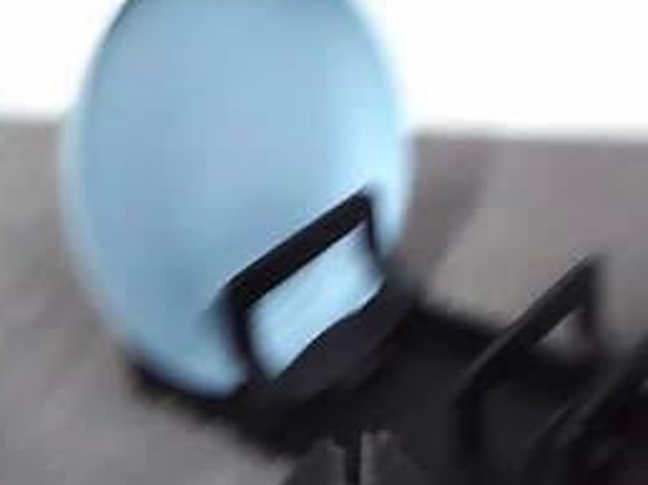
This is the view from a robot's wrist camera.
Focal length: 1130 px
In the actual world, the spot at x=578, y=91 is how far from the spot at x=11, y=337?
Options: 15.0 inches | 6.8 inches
15.0 inches
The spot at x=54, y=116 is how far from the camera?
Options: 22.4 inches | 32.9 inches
32.9 inches
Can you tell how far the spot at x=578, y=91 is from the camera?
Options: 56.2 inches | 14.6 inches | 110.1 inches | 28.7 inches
28.7 inches
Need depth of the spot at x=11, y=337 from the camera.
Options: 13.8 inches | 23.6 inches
23.6 inches
